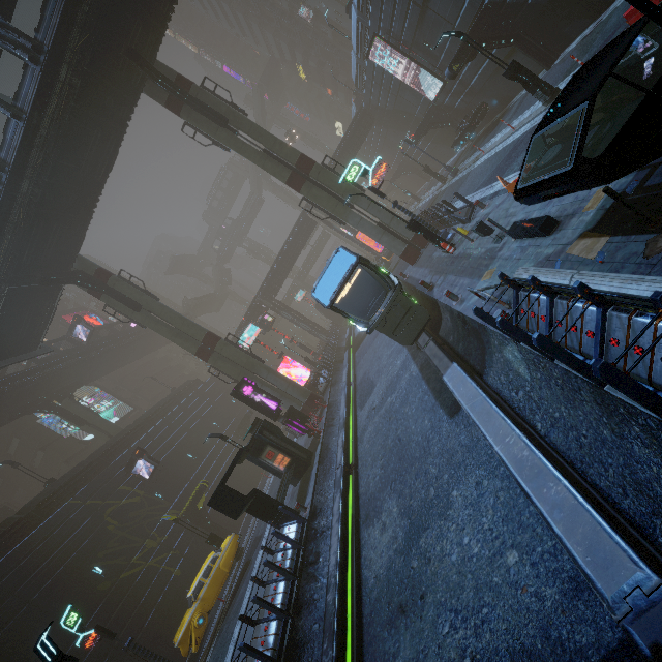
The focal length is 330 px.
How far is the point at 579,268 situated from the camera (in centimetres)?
666

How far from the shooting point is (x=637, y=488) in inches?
177

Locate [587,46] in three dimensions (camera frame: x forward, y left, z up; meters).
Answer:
(14.55, -11.26, 12.53)

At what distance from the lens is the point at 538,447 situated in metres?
5.70

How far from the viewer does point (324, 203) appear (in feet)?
72.0

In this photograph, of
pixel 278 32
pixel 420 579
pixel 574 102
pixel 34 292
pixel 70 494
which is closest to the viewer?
pixel 574 102

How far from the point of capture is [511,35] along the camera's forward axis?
18109 millimetres

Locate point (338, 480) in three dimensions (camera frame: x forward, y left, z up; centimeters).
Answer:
(1374, -32, -621)

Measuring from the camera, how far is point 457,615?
20.1 feet

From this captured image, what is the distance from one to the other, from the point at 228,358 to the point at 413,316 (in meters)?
16.2

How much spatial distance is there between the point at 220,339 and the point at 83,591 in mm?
16789

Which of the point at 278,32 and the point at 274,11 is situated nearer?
the point at 274,11

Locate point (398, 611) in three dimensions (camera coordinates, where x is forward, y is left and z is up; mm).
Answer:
(7547, -1545, -6403)

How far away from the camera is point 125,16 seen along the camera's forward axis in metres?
16.9

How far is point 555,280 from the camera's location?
5.66 m

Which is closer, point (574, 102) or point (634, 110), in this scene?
point (634, 110)

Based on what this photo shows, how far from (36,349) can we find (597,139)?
3241 cm

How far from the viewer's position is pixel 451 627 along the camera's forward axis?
6.11 m

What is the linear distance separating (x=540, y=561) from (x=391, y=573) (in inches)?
176

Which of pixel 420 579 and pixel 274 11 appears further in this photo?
pixel 274 11

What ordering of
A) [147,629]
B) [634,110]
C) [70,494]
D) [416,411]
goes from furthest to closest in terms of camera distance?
[70,494] > [147,629] > [416,411] > [634,110]

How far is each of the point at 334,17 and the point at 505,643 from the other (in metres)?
67.6

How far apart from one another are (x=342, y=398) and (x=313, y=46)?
219 ft
